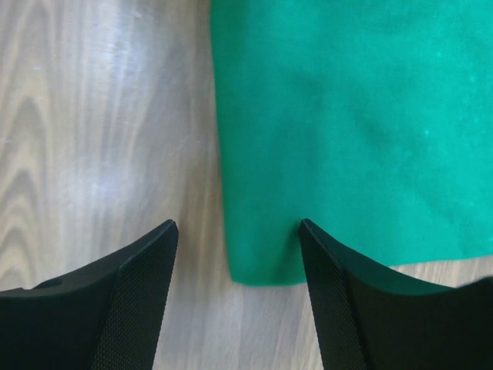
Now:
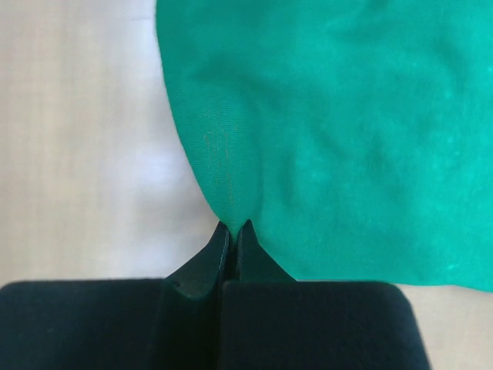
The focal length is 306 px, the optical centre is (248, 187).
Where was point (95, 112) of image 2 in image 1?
out of view
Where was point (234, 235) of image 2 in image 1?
on the gripper
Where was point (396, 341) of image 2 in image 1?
on the gripper
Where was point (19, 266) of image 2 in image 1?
out of view
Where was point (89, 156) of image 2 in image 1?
out of view
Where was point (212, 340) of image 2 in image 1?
on the gripper
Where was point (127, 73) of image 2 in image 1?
out of view
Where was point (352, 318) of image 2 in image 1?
on the gripper
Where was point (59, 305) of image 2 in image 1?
on the gripper
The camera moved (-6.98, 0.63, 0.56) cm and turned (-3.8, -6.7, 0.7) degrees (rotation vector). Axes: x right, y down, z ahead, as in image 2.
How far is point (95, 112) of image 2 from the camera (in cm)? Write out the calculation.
In image 1: out of view, so can't triangulate
Depth: about 15.3 cm
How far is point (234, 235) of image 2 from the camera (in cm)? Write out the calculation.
In image 1: it moves with the camera, so can't triangulate
Depth: about 12.3 cm
